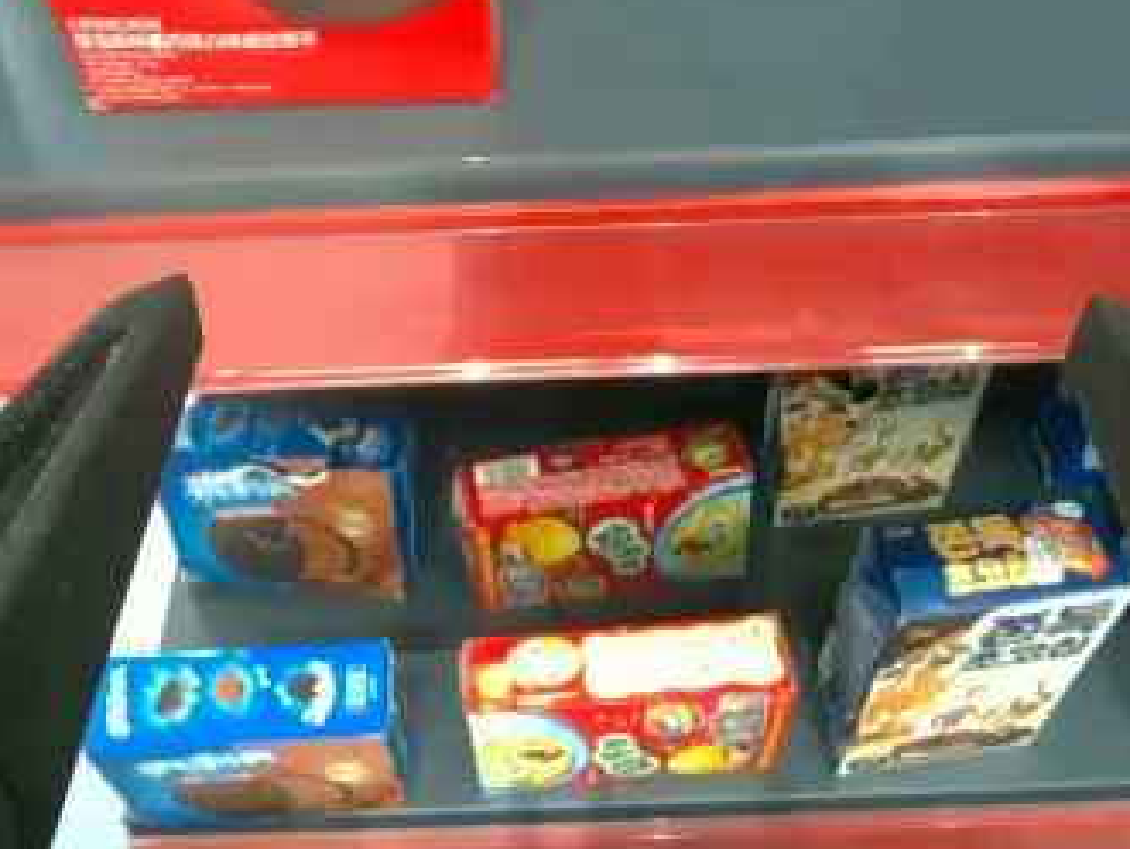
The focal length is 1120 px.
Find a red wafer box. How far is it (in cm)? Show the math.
Position in the image: (624, 703)
Edges: (469, 718), (796, 689)
Apparent span = sqrt((796 - 469)^2 + (718 - 689)^2) = 328 px
True span ≈ 15.2 cm
Depth = focal length * true span / apparent span = 1120 * 15.2 / 328 = 51.9 cm
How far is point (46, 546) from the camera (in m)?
0.089
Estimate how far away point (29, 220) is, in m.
0.241
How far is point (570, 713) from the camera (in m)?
0.512
